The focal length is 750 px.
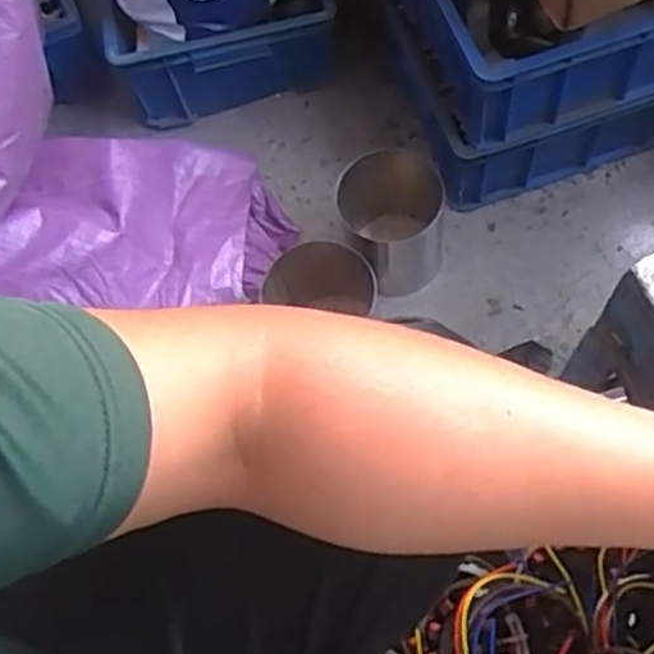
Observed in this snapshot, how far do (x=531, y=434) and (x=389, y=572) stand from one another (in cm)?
14.1

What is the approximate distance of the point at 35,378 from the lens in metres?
0.30

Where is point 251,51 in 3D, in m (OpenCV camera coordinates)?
(-0.097, -0.361, 0.961)

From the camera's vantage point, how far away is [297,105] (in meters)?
1.08

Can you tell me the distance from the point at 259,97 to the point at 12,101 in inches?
18.14

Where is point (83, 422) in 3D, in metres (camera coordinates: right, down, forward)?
(-0.087, 0.033, 0.300)

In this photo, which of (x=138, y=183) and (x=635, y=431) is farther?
(x=138, y=183)

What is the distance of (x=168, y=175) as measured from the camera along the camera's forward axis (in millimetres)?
915

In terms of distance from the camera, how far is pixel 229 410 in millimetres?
338

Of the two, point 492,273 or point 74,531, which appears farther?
point 492,273

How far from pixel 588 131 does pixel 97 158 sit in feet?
1.89

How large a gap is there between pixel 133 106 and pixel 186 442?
2.817 ft

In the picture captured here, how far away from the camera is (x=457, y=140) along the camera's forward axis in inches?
34.70

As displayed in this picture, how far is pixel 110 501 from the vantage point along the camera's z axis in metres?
0.32

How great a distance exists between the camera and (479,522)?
0.36 meters

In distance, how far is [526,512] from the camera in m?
0.35

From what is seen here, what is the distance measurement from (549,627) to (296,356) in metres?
0.51

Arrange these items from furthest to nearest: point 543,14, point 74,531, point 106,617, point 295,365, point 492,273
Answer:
1. point 492,273
2. point 543,14
3. point 106,617
4. point 295,365
5. point 74,531

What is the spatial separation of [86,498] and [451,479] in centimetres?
14.8

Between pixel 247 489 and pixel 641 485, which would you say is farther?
pixel 247 489

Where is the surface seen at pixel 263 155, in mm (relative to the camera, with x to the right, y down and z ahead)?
(-85, -240, 1037)

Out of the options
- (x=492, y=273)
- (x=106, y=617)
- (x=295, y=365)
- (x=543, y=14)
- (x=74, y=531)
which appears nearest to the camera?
(x=74, y=531)

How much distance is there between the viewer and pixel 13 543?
29.9 cm
